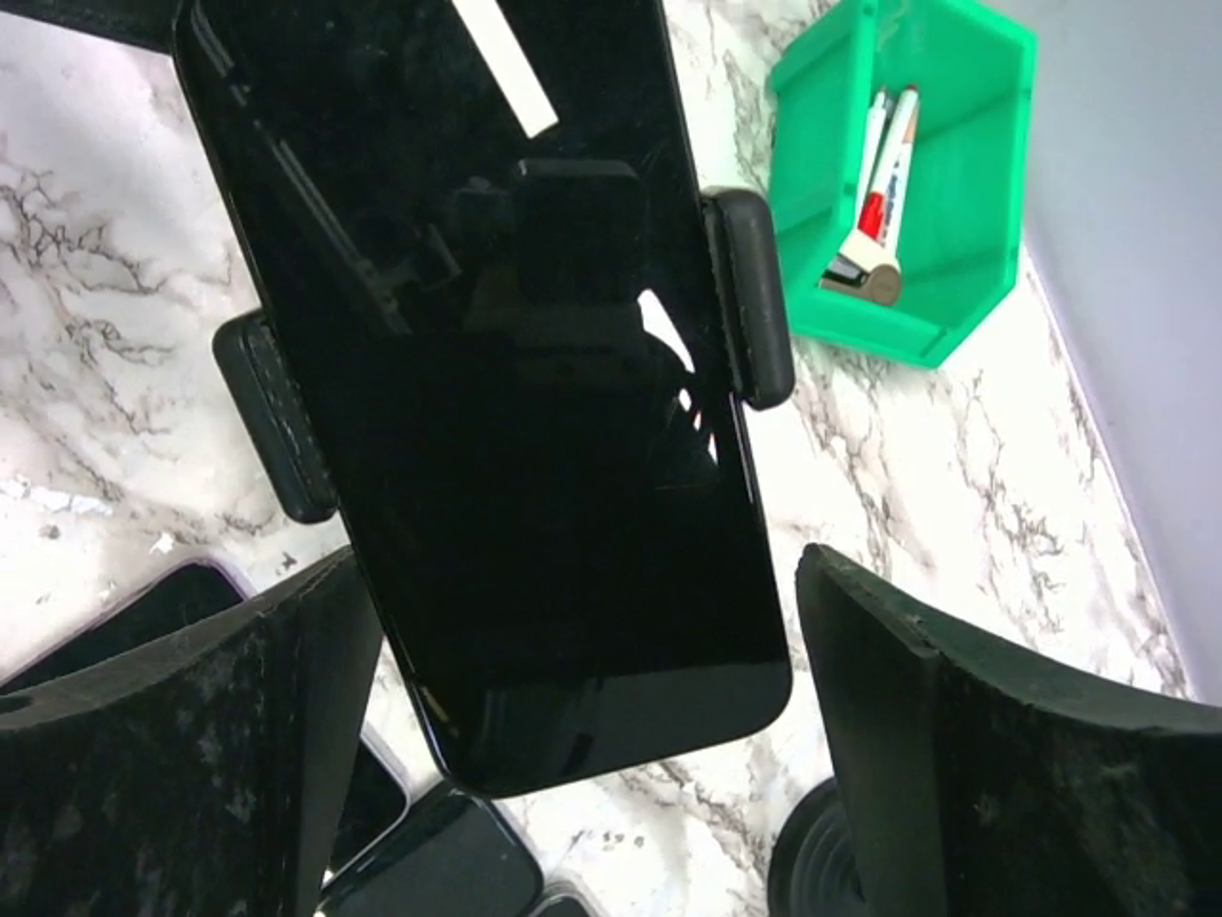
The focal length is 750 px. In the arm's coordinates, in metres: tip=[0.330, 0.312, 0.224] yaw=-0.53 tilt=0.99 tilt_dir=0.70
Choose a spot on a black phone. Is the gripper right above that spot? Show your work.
Black phone: at (197, 591)
Spot straight below the gripper: (587, 562)
Error right in the picture: about -0.080 m
Error up in the picture: about -0.022 m
Picture right, in the arm's axes = (cos(yaw), sin(yaw)) = (cos(-0.53), sin(-0.53)) = (0.863, -0.506)
Picture up, in the arm's axes = (-sin(yaw), cos(yaw)) = (0.506, 0.863)
Move = error right * picture right + error up * picture up = -0.080 * (0.863, -0.506) + (-0.022) * (0.506, 0.863) = (-0.080, 0.021) m
Target = tip + move = (0.330, 0.312) + (-0.080, 0.021) = (0.250, 0.333) m
Length of the move = sqrt((-0.080)^2 + 0.021^2) = 0.083 m
Lined up (within 0.02 m)? 0.083 >= 0.02, so no
